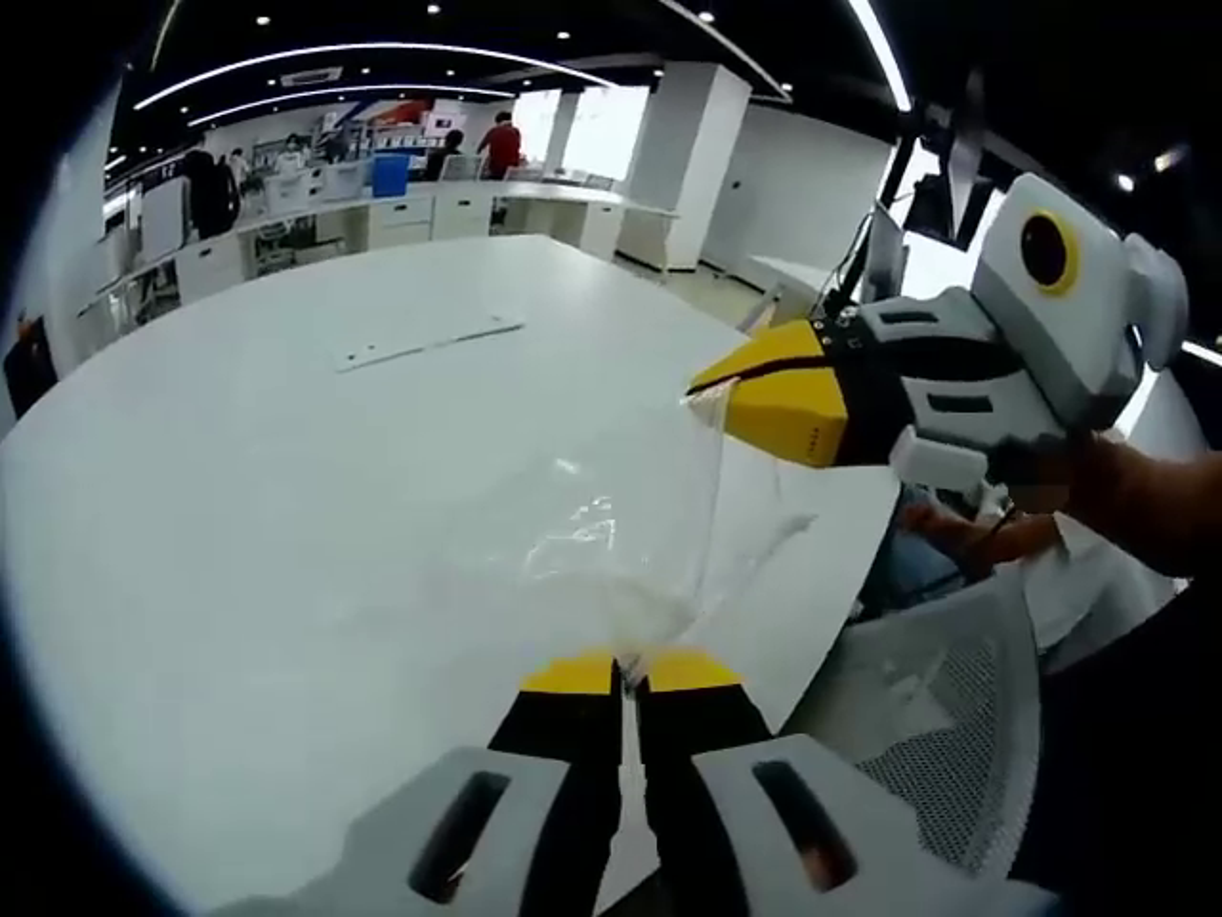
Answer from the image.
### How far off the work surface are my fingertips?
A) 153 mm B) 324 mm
A

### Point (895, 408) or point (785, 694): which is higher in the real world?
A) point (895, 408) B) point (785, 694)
A

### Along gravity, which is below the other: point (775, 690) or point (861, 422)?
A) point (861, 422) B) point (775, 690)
B

